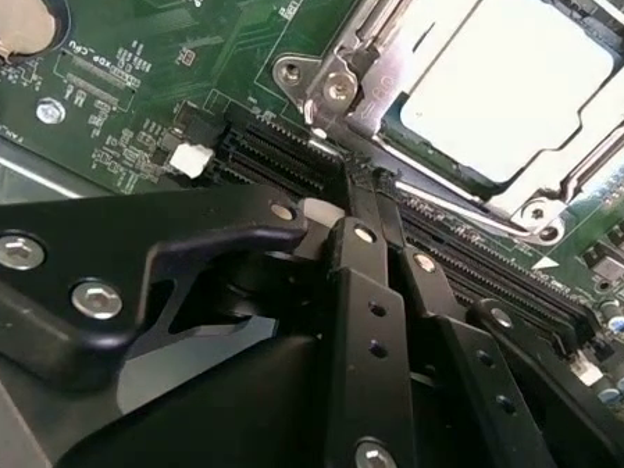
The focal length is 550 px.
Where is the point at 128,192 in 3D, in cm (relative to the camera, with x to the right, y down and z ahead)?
(-5.6, -1.3, 17.1)

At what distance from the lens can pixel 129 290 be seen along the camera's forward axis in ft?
0.243

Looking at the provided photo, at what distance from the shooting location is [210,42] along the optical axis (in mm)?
143

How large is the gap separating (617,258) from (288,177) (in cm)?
10.5

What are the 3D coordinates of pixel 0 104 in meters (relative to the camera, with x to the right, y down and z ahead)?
(-0.088, -0.037, 0.156)

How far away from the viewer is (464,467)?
7.7 cm

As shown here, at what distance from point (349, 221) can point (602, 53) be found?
76 millimetres

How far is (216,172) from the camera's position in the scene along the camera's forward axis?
158 millimetres

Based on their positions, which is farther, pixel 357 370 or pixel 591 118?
pixel 591 118

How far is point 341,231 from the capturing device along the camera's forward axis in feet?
0.383

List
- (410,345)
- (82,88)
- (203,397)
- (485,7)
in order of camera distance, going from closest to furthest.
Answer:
(203,397), (410,345), (485,7), (82,88)

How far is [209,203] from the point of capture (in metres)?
0.101

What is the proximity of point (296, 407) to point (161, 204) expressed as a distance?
4.2 centimetres

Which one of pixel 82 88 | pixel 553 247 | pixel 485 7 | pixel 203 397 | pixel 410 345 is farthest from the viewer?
pixel 553 247

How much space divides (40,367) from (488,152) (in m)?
0.121

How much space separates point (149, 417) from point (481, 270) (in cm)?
13.7

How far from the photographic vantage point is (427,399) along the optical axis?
8.8 centimetres

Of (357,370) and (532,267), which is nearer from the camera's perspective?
(357,370)

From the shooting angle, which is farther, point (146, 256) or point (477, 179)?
point (477, 179)

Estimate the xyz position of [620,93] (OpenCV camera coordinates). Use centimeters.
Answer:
(7.9, -3.6, 13.8)

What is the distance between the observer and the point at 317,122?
0.492 ft

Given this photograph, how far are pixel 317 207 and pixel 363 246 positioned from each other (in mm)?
19

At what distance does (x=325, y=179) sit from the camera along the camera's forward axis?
16.3 cm
